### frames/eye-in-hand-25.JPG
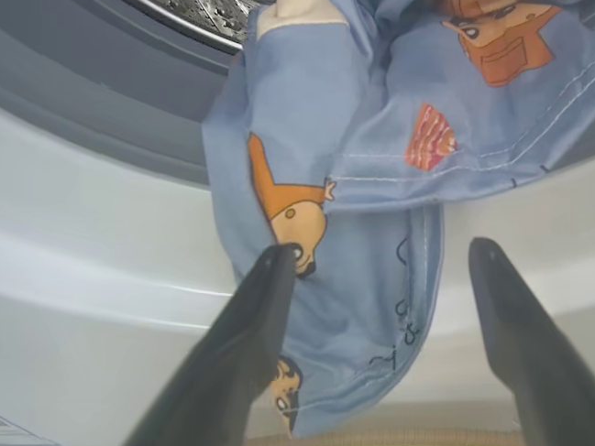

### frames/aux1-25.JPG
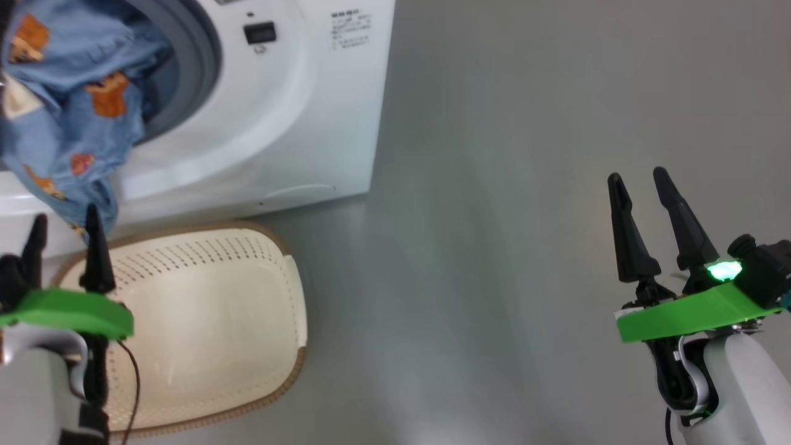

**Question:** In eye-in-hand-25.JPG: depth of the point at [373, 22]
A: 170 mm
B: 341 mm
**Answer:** A: 170 mm

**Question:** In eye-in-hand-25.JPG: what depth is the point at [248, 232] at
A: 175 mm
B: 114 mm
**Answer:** A: 175 mm

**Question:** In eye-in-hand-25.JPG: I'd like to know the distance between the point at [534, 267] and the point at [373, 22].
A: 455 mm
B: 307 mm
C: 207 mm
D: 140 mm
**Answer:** D: 140 mm

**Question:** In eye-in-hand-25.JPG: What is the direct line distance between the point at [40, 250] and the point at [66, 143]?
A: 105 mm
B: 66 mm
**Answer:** B: 66 mm

